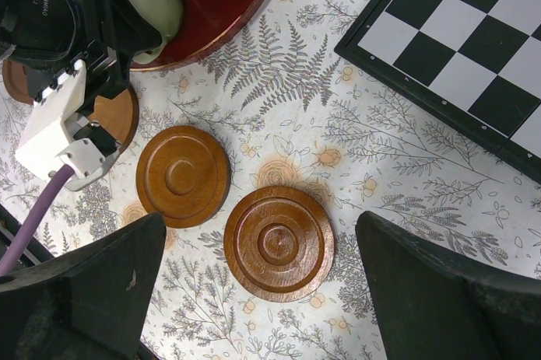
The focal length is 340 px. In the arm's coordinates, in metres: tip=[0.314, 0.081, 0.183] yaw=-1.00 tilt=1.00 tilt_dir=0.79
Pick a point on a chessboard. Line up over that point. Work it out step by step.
Chessboard: pixel (478, 49)
Going straight down, the gripper lands at: (322, 213)
Gap right in the image ≈ 0.130 m
Gap up in the image ≈ 0.129 m
Image right, in the arm's axes = (cos(yaw), sin(yaw)) = (cos(-1.00), sin(-1.00)) = (0.540, -0.841)
Image up, in the arm's axes = (-sin(yaw), cos(yaw)) = (0.841, 0.540)
Move = gap right · image right + gap up · image up = 0.130 · (0.540, -0.841) + 0.129 · (0.841, 0.540) = (0.179, -0.040) m
New position = tip + move = (0.314, 0.081) + (0.179, -0.040) = (0.493, 0.041) m
Length of the move = √(0.179² + (-0.040)²) = 0.183 m
Lined up already (within 0.02 m)? 0.183 ≥ 0.02, so no
